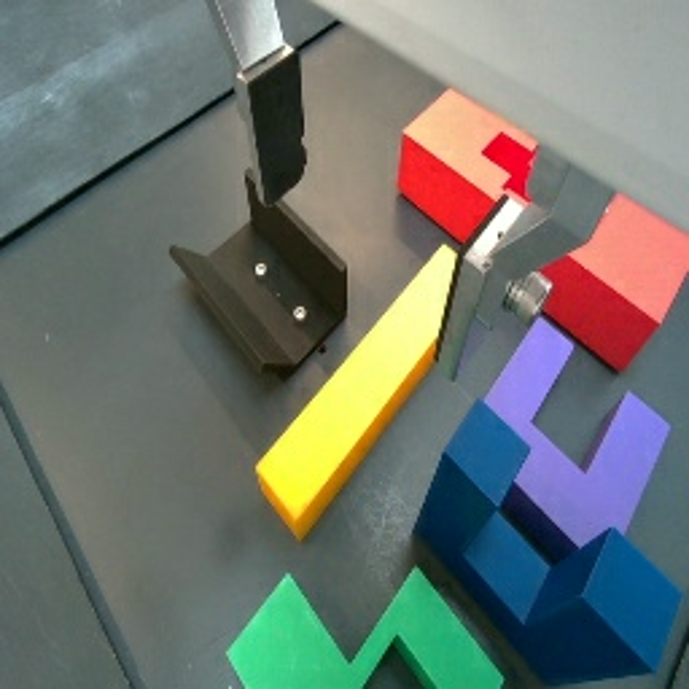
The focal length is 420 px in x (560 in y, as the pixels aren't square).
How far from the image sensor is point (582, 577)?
181mm

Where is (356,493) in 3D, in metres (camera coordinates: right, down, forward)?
(0.014, 0.078, 0.291)

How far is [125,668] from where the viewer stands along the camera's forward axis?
24.7 centimetres

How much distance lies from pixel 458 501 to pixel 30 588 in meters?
0.25

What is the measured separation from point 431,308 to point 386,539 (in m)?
0.13

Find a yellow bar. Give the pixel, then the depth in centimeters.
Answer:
[367,391], 28.2 centimeters

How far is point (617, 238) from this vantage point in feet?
1.05

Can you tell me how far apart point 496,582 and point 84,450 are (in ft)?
0.94

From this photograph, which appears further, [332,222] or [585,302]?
[332,222]

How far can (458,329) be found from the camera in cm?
12.8

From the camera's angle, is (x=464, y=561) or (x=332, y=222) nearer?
(x=464, y=561)

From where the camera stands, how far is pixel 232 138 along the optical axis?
17.98 inches

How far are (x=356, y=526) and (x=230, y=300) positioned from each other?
0.16 meters

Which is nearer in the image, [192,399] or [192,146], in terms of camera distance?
[192,399]

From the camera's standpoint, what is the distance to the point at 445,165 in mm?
358

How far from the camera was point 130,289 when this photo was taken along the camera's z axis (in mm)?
367

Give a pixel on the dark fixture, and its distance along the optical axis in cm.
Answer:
(265, 292), 35.7 cm

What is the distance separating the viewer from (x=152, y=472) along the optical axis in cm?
29.7

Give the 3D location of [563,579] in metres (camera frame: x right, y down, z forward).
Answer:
(0.110, 0.086, 0.202)
